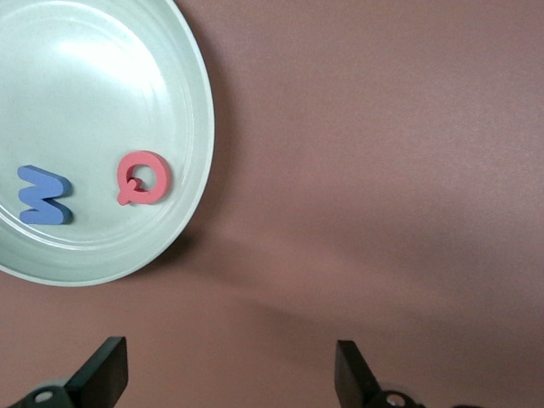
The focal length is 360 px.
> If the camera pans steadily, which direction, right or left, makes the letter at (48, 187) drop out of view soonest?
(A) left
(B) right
(B) right
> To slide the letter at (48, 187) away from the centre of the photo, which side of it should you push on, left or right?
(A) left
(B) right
(B) right
